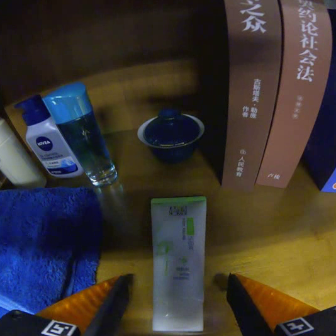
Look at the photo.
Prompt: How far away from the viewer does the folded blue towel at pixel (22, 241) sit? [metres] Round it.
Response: 0.12

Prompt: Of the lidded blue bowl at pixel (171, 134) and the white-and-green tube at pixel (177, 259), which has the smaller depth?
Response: white-and-green tube

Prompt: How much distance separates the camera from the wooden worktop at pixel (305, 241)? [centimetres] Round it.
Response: 16

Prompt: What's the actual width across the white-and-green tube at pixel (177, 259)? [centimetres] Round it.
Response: 4

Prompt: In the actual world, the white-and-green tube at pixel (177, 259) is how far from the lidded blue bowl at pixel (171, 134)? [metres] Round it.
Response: 0.14

